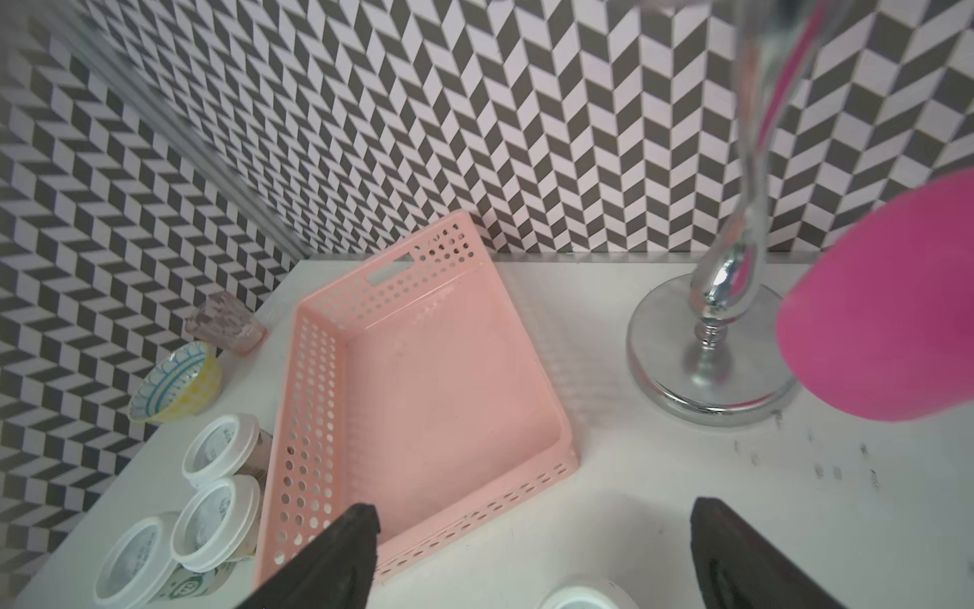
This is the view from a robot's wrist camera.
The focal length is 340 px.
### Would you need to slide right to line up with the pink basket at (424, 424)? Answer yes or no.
No

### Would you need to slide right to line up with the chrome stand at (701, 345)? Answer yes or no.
Yes

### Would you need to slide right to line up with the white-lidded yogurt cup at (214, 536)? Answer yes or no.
No

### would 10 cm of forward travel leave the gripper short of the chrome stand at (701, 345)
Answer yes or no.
Yes

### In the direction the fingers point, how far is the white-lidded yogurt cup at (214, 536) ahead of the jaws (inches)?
4.5 in

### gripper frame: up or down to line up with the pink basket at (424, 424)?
Down

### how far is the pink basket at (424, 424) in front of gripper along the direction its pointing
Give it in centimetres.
21.8 cm

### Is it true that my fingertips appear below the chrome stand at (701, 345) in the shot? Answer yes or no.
Yes

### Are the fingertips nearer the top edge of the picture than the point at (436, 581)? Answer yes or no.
Yes

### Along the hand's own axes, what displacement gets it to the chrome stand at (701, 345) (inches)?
6.6 in right / 2.7 in down / 7.9 in forward

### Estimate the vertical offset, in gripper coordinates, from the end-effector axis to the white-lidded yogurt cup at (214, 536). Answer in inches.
7.5 in down

